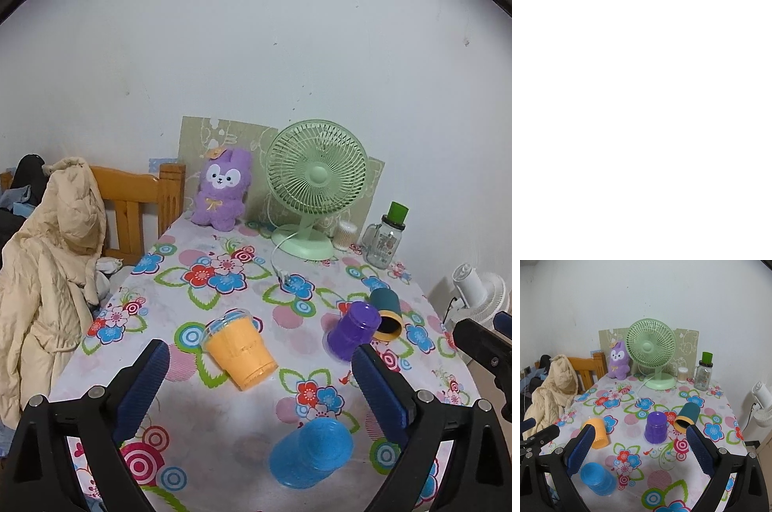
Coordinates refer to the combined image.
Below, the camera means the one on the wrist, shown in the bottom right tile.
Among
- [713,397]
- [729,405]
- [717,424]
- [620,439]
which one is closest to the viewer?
[620,439]

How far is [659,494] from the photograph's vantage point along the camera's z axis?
7.21 inches

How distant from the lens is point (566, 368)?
28.96 inches

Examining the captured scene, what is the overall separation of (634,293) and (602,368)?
1.688 ft

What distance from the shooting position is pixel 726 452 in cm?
6.1

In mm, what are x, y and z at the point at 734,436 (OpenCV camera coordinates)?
(308, 167, 300)

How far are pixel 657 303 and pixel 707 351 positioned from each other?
1.253 feet

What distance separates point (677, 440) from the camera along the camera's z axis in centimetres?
32.0

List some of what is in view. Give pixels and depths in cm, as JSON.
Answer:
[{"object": "purple cup", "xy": [655, 427], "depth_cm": 28.3}, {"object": "floral table", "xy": [680, 455], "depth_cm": 27.3}]

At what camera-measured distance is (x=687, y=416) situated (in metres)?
0.328

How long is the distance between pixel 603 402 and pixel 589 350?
462mm

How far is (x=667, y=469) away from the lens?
0.791 ft

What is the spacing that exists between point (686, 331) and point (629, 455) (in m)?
0.625

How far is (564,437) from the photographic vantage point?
0.309 m

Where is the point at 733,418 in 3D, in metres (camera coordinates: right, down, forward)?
(0.356, 0.124, 0.377)

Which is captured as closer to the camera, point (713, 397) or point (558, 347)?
point (713, 397)

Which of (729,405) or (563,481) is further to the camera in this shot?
(729,405)

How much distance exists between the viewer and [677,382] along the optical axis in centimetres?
63.2
